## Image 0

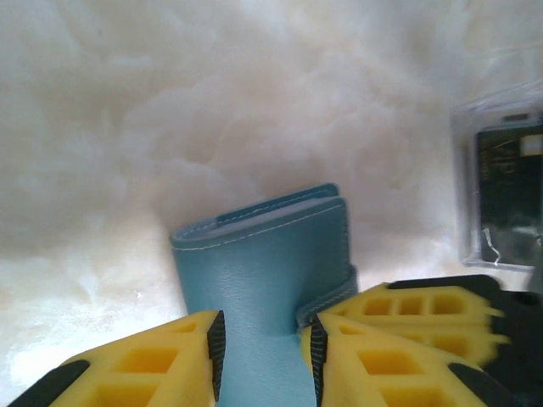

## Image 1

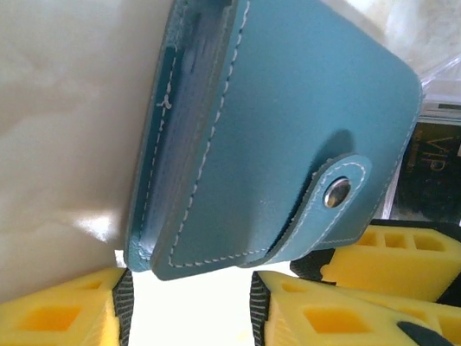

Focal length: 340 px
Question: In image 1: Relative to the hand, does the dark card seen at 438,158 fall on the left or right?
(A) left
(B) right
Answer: (B) right

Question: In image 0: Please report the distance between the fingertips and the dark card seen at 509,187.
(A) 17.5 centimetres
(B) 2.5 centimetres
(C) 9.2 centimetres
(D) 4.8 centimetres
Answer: (A) 17.5 centimetres

